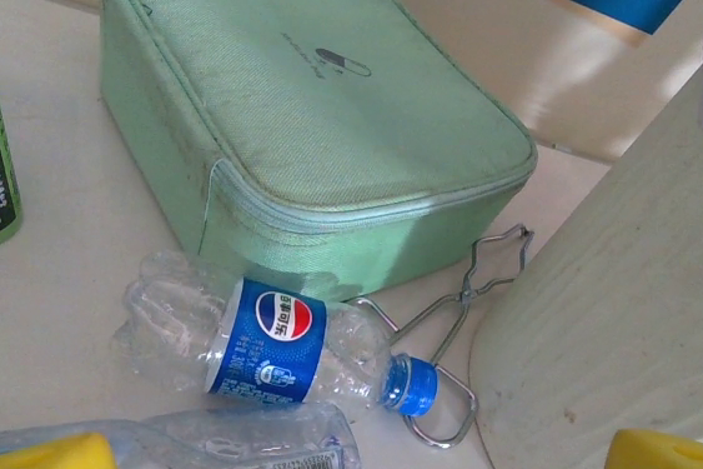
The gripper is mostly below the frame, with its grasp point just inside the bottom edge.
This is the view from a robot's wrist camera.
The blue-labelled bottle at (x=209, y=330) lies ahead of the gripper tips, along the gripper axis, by 11 cm.
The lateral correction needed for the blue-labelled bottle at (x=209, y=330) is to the left.
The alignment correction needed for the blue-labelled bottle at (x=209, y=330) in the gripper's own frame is 6 cm to the left and 4 cm down.
